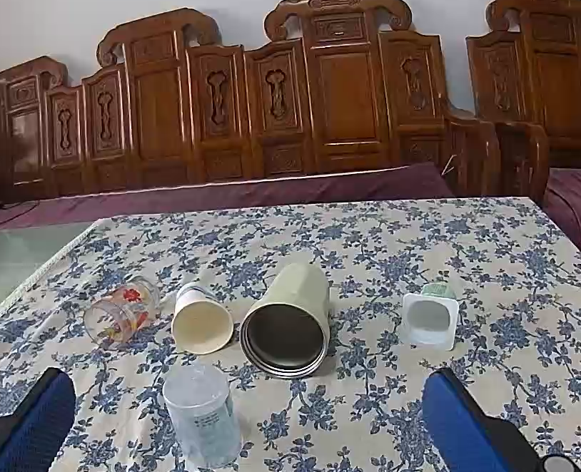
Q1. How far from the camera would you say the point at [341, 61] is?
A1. 145.1 centimetres

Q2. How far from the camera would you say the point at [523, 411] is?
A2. 35.8 centimetres

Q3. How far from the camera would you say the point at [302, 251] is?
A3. 72.9 centimetres

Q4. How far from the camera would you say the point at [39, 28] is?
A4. 159.1 centimetres

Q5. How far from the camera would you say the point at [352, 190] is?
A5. 130.9 centimetres

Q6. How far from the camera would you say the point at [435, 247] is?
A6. 69.1 centimetres

